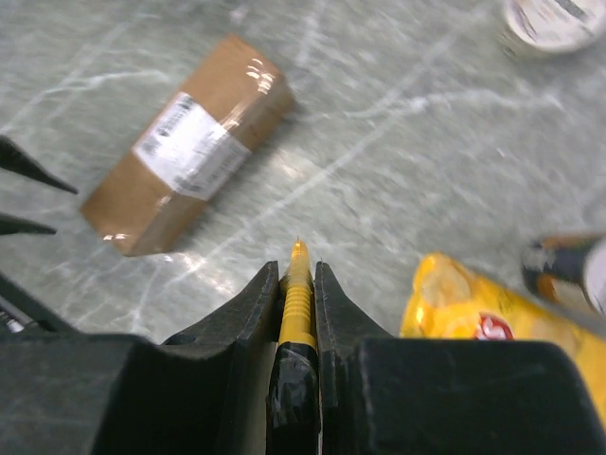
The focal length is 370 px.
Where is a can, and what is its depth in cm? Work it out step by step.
Location: (562, 265)
Endpoints: (563, 235), (563, 305)
Size in pixels = 305 − 235 = 70 px
Physical size ≈ 6.4 cm
Distance = focal length × physical size / size in pixels = 370 × 6.4 / 70 = 33.8 cm
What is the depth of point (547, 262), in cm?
34.1
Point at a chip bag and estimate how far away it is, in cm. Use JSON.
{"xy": [455, 302], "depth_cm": 36.1}
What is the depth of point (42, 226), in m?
0.360
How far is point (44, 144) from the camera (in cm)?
45.4
